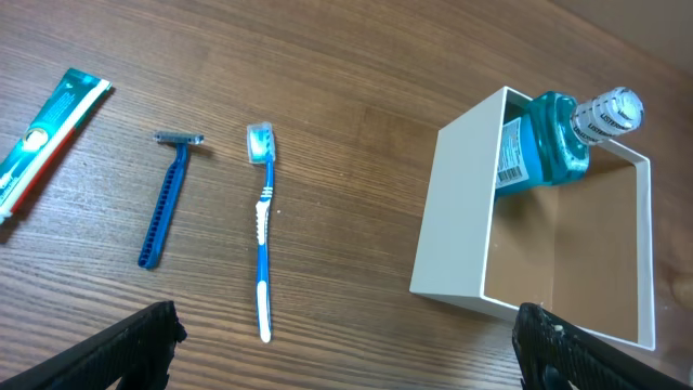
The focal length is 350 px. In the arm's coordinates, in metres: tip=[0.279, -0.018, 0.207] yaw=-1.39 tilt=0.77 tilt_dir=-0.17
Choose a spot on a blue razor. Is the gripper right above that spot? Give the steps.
Blue razor: at (153, 247)
Where the gripper would land: (262, 296)
Gap right in the picture: about -0.086 m
Gap up in the picture: about 0.036 m
Picture right, in the arm's axes = (cos(yaw), sin(yaw)) = (cos(-1.39), sin(-1.39)) = (0.180, -0.984)
Picture up, in the arm's axes = (-sin(yaw), cos(yaw)) = (0.984, 0.180)
Move = gap right * picture right + gap up * picture up = -0.086 * (0.180, -0.984) + 0.036 * (0.984, 0.180) = (0.020, 0.091) m
Target = tip + move = (0.279, -0.018) + (0.020, 0.091) = (0.299, 0.073) m
Length of the move = sqrt(0.020^2 + 0.091^2) = 0.093 m
Lined up (within 0.02 m)? 0.093 >= 0.02, so no
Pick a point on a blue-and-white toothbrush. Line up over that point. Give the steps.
Blue-and-white toothbrush: at (261, 137)
Where the gripper would land: (262, 296)
Gap right in the picture: about -0.011 m
Gap up in the picture: about 0.137 m
Picture right, in the arm's axes = (cos(yaw), sin(yaw)) = (cos(-1.39), sin(-1.39)) = (0.180, -0.984)
Picture up, in the arm's axes = (-sin(yaw), cos(yaw)) = (0.984, 0.180)
Move = gap right * picture right + gap up * picture up = -0.011 * (0.180, -0.984) + 0.137 * (0.984, 0.180) = (0.133, 0.035) m
Target = tip + move = (0.279, -0.018) + (0.133, 0.035) = (0.412, 0.017) m
Length of the move = sqrt(0.133^2 + 0.035^2) = 0.138 m
Lined up to begin with (within 0.02 m)? 0.138 >= 0.02, so no
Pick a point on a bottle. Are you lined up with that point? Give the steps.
Bottle: at (549, 135)
Where the gripper would land: (262, 296)
Gap right in the picture: about 0.200 m
Gap up in the picture: about 0.125 m
Picture right, in the arm's axes = (cos(yaw), sin(yaw)) = (cos(-1.39), sin(-1.39)) = (0.180, -0.984)
Picture up, in the arm's axes = (-sin(yaw), cos(yaw)) = (0.984, 0.180)
Move = gap right * picture right + gap up * picture up = 0.200 * (0.180, -0.984) + 0.125 * (0.984, 0.180) = (0.159, -0.174) m
Target = tip + move = (0.279, -0.018) + (0.159, -0.174) = (0.438, -0.192) m
Length of the move = sqrt(0.159^2 + (-0.174)^2) = 0.236 m
Lined up (within 0.02 m)? 0.236 >= 0.02, so no
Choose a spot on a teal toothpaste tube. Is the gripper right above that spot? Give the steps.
Teal toothpaste tube: at (80, 88)
Where the gripper would land: (262, 296)
Gap right in the picture: about -0.155 m
Gap up in the picture: about 0.158 m
Picture right, in the arm's axes = (cos(yaw), sin(yaw)) = (cos(-1.39), sin(-1.39)) = (0.180, -0.984)
Picture up, in the arm's axes = (-sin(yaw), cos(yaw)) = (0.984, 0.180)
Move = gap right * picture right + gap up * picture up = -0.155 * (0.180, -0.984) + 0.158 * (0.984, 0.180) = (0.128, 0.181) m
Target = tip + move = (0.279, -0.018) + (0.128, 0.181) = (0.407, 0.163) m
Length of the move = sqrt(0.128^2 + 0.181^2) = 0.222 m
Lined up (within 0.02 m)? 0.222 >= 0.02, so no
